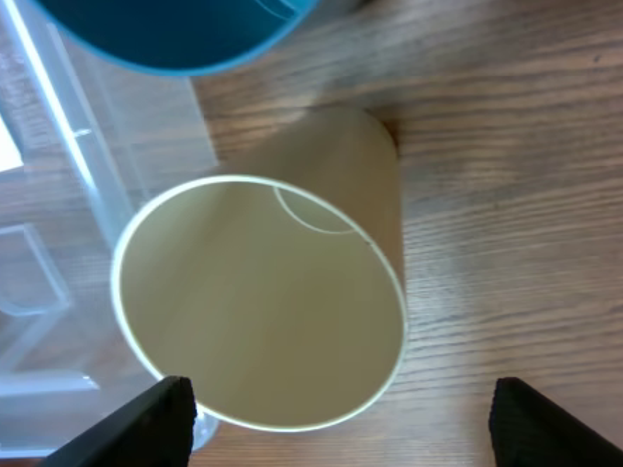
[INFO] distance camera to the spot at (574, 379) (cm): 31.2
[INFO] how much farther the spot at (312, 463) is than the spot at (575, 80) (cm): 17.3
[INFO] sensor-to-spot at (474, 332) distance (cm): 31.4
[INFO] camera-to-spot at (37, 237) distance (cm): 35.8
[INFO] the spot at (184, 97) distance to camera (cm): 28.6
